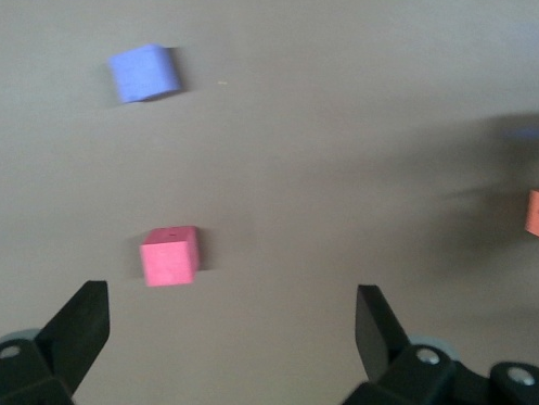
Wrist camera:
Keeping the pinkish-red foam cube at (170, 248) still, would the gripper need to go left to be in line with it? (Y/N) Y
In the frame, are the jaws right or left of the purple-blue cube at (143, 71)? right
